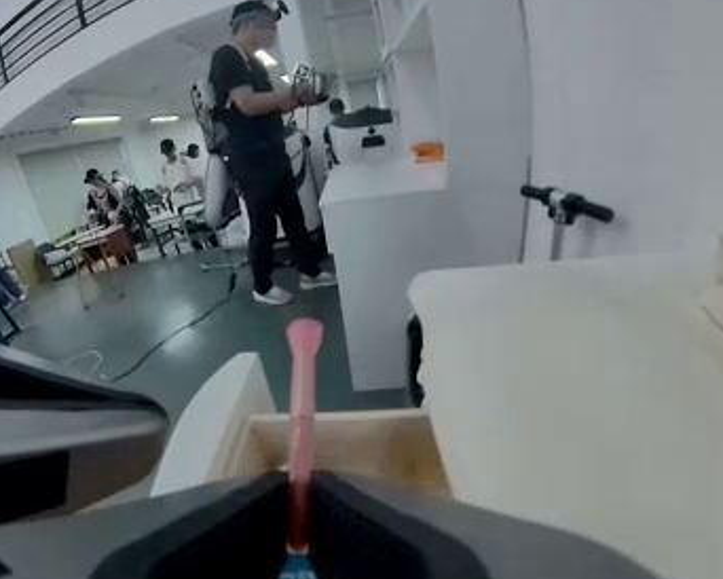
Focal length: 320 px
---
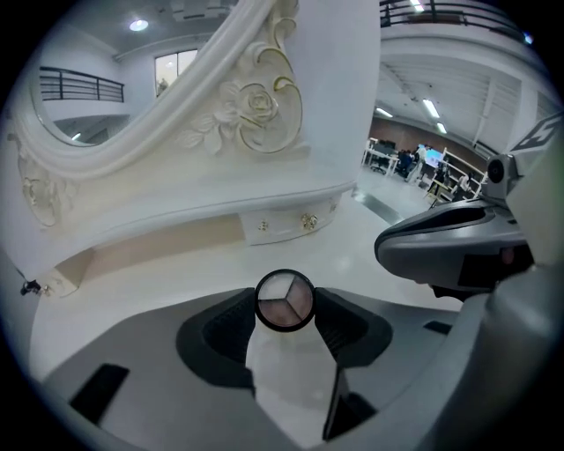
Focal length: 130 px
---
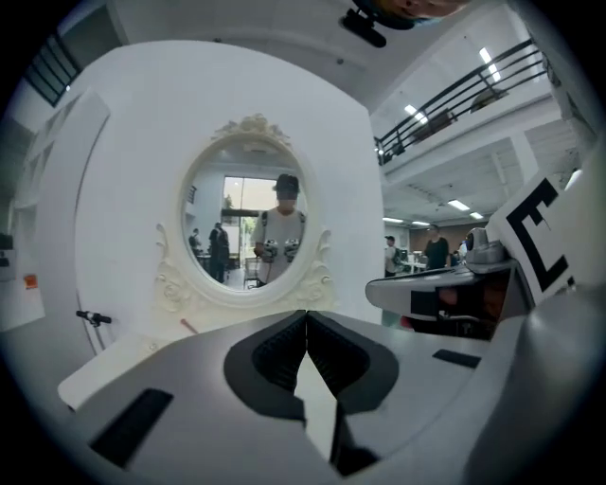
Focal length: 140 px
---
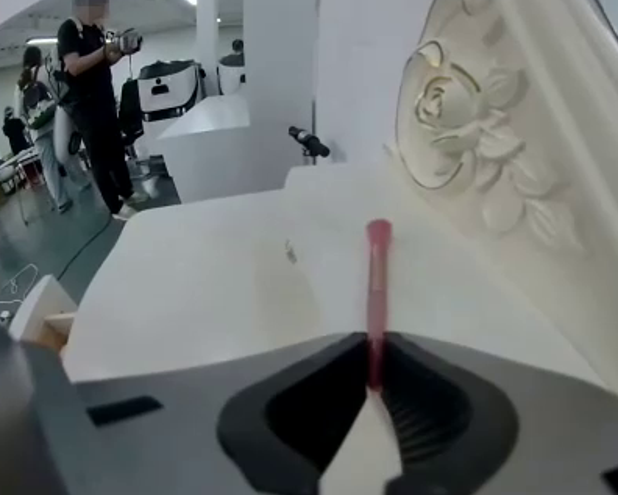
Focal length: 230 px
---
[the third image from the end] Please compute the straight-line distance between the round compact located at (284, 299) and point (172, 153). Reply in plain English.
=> Best guess: 0.25 m.
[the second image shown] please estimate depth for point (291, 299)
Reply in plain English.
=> 0.09 m.
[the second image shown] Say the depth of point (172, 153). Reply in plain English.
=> Estimated at 0.16 m.
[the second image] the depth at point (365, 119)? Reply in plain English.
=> Approximately 0.32 m.
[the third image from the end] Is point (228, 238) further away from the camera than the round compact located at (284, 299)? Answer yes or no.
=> Yes.
